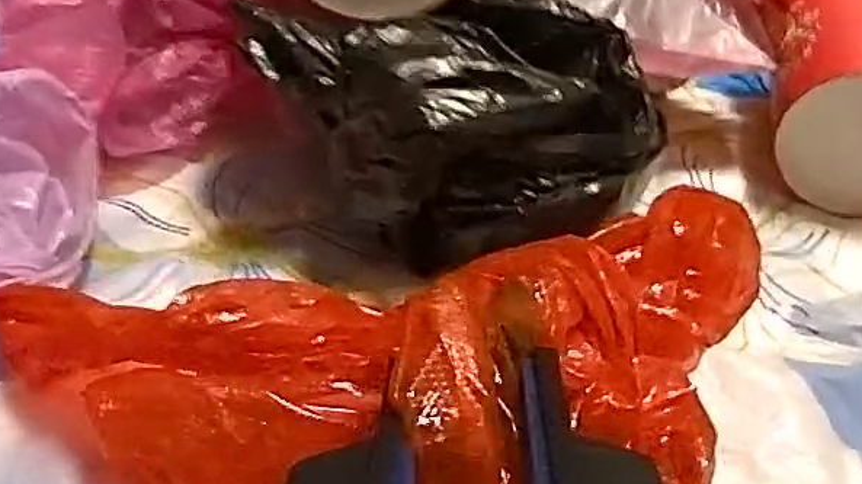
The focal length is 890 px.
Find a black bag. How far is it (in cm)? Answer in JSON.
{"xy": [484, 122], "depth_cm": 17.9}
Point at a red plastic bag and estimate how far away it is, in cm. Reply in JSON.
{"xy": [194, 404], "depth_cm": 12.6}
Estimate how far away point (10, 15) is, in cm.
20.6
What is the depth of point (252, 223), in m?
0.216
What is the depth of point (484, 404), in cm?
11.5
